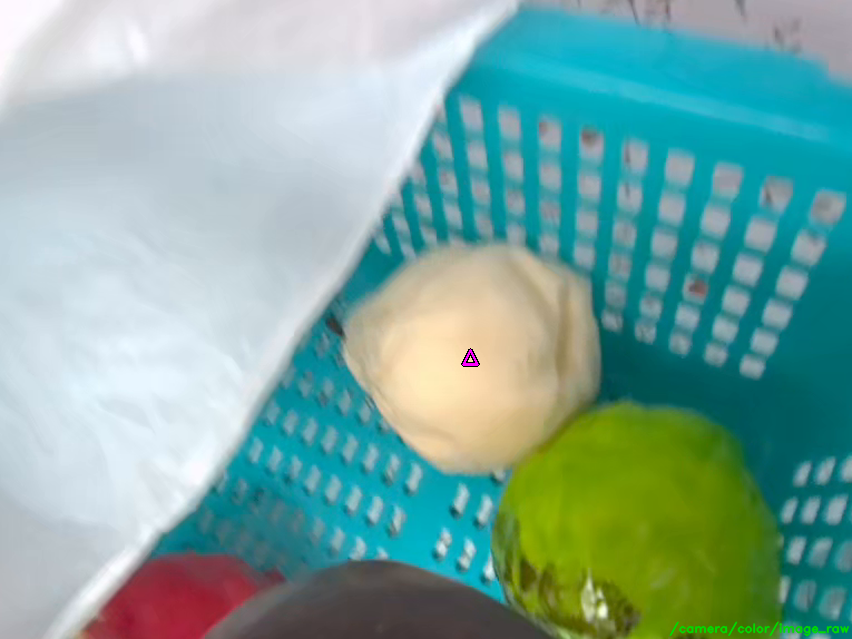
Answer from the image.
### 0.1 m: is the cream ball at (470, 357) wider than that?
No

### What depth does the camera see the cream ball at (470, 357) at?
0.205 m

